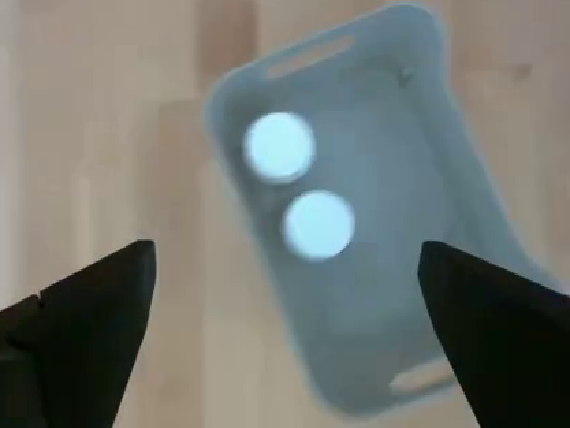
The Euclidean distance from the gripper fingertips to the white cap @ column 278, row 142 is 13.6 centimeters.
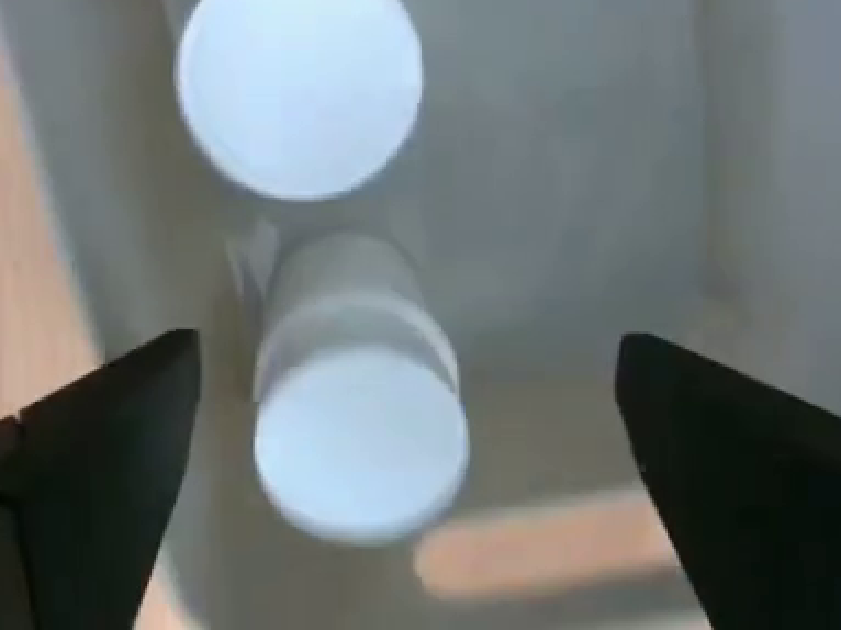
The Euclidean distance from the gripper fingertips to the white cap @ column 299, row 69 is 4.6 centimeters.
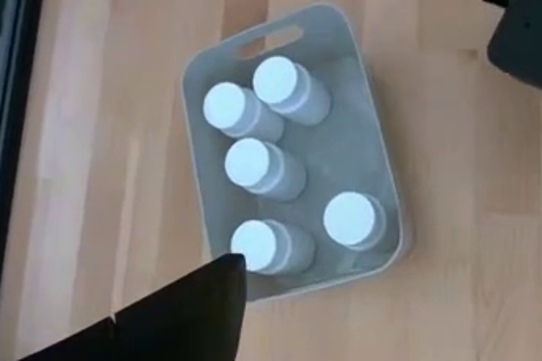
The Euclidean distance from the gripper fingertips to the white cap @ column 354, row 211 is 23.2 centimeters.
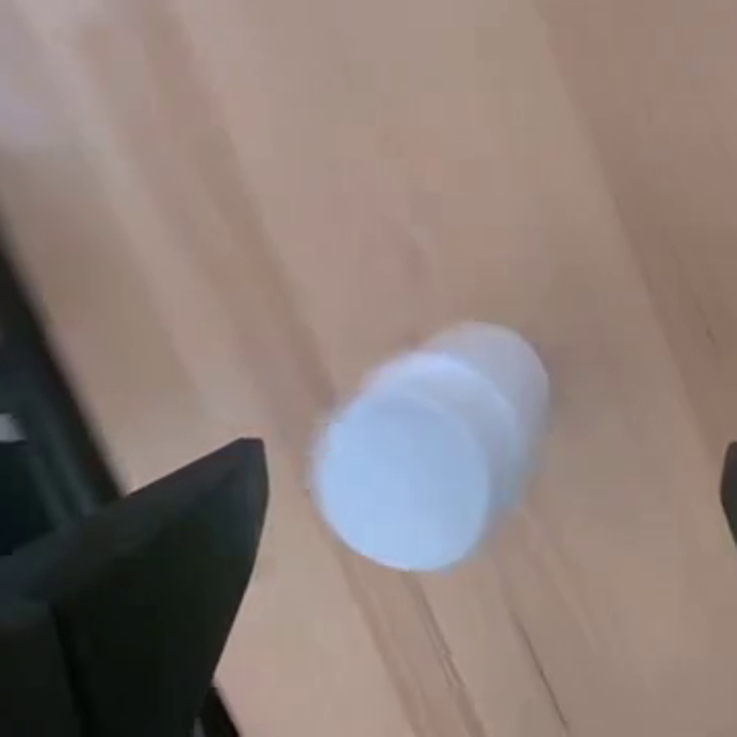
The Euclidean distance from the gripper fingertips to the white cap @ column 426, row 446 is 2.0 centimeters.
